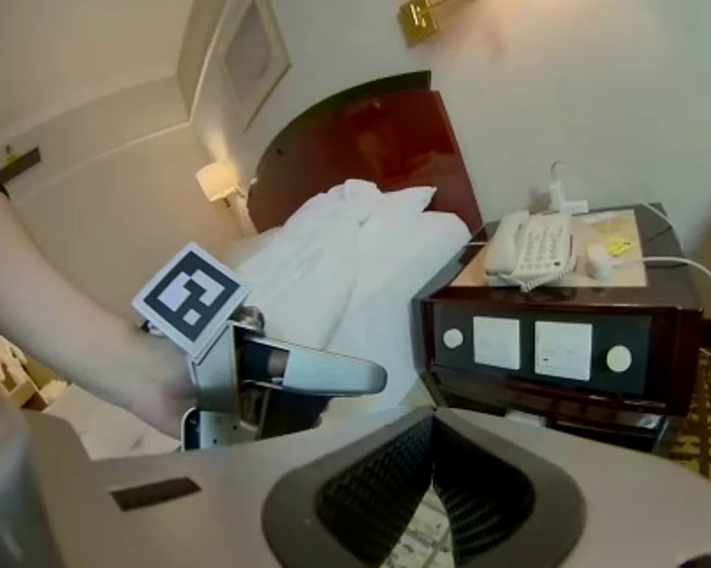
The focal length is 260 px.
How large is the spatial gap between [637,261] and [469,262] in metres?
0.355

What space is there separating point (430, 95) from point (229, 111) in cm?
168.9

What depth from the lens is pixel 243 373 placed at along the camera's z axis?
7.85 inches

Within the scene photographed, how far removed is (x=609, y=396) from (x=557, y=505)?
1.320 feet

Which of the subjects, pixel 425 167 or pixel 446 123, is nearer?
pixel 446 123

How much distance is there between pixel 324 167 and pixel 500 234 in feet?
3.306

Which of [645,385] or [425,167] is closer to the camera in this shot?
[645,385]

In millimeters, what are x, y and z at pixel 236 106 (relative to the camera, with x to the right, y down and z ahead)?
(-866, -1170, 1620)

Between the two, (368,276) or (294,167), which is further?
(294,167)

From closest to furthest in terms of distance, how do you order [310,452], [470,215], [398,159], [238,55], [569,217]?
1. [310,452]
2. [569,217]
3. [470,215]
4. [398,159]
5. [238,55]

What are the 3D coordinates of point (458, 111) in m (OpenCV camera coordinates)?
(0.281, -0.519, 0.660)

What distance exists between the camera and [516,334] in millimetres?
376

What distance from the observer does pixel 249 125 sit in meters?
1.615

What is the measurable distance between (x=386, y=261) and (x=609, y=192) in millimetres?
614

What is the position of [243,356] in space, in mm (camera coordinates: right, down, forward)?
(-85, 53, 200)

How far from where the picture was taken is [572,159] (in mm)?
490

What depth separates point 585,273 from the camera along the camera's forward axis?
1.053 ft

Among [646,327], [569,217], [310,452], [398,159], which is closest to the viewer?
[310,452]

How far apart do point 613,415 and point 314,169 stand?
1438mm

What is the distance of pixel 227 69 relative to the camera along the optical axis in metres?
1.484

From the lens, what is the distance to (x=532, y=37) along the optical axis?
403mm

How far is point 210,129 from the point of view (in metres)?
2.151

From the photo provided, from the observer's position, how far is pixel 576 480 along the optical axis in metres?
0.042
